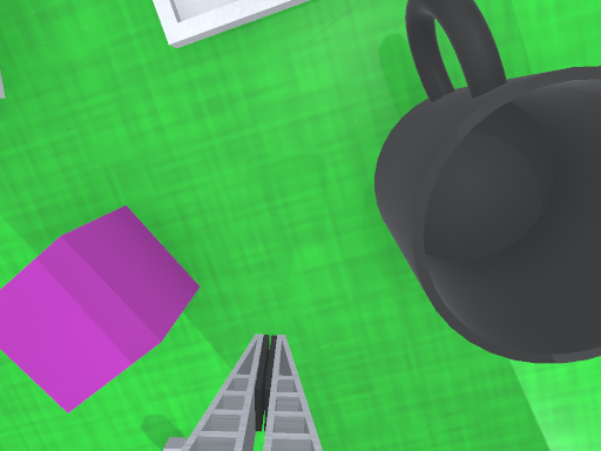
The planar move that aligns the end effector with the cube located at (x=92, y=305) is 2.6 inches left and 0.8 inches up.
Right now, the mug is 4.8 inches from the gripper tips.
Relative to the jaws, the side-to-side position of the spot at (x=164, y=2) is 1.7 inches left.
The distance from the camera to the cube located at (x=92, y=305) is 6.3 inches.
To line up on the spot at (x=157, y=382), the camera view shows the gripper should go down.
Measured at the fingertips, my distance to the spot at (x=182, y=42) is 5.2 inches.
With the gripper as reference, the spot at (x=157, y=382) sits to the left.
